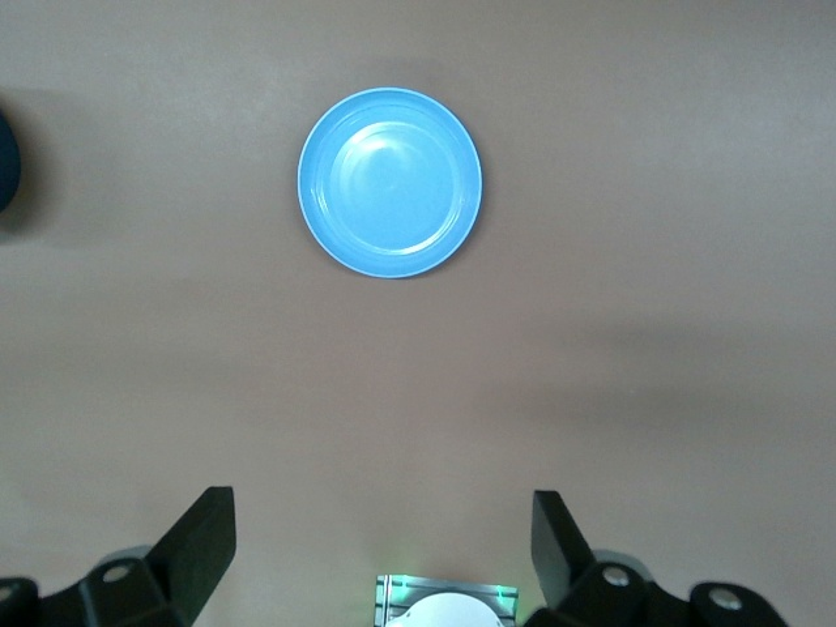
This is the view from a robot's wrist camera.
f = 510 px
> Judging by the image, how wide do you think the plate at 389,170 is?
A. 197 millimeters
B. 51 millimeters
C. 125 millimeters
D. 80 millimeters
A
